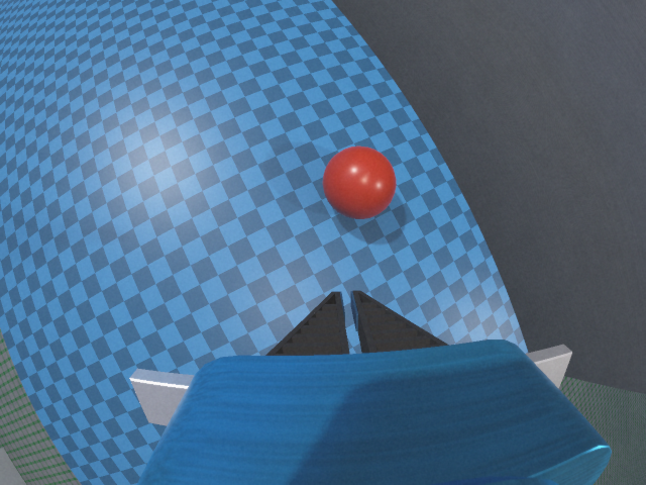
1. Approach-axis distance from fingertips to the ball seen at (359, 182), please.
11.2 cm
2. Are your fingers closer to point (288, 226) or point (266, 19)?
Point (288, 226)
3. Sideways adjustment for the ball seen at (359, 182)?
Right: 1.9 cm
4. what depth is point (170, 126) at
28.7 cm
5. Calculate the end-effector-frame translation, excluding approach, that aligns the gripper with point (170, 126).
Left: 17.3 cm, up: 11.2 cm
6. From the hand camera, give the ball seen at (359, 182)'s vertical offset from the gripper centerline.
Up: 5.0 cm
